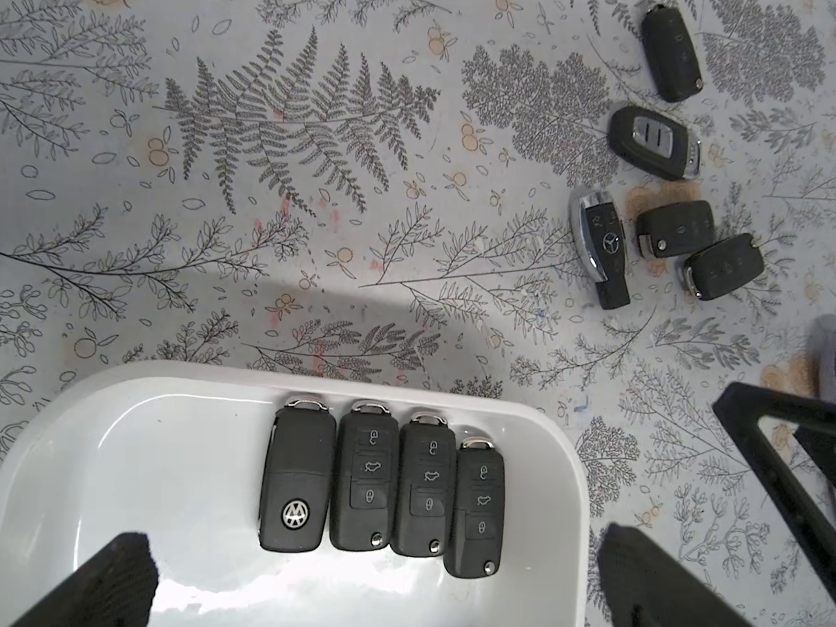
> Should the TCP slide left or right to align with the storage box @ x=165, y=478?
Left
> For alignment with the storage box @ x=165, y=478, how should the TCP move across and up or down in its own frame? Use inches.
Left: 4 inches, then down: 4 inches
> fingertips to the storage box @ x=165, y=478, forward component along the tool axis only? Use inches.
4 inches
